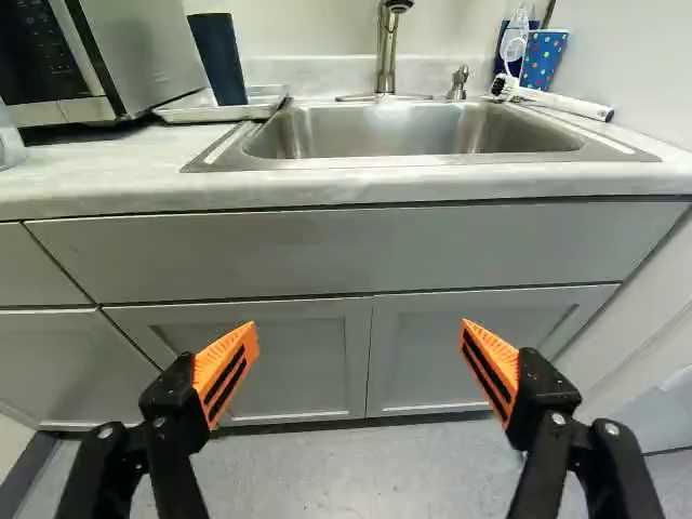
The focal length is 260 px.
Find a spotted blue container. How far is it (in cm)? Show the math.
Location: (546, 42)
Edge pixels: (525, 54), (558, 61)
Span in pixels = √((558 − 525)² + (61 − 54)²) = 34 px
True span ≈ 7.7 cm
Distance from the camera = focal length × true span / span in pixels = 260 × 7.7 / 34 = 58.9 cm
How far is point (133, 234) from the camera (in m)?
0.331
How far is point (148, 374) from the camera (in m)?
0.575
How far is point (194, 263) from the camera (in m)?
0.368
